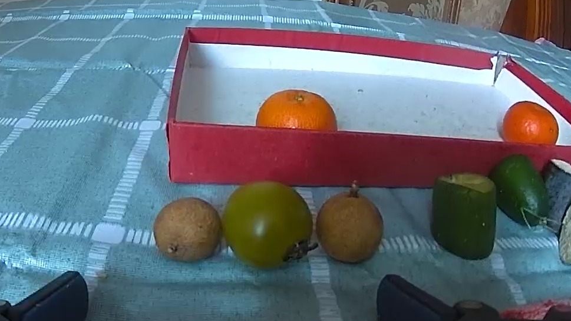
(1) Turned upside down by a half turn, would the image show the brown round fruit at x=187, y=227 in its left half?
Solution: No
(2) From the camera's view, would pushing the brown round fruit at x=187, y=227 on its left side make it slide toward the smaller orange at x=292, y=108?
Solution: Yes
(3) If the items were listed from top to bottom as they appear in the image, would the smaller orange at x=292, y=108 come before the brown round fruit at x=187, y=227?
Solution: Yes
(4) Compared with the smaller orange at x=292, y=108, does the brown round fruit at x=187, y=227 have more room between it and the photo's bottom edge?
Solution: No
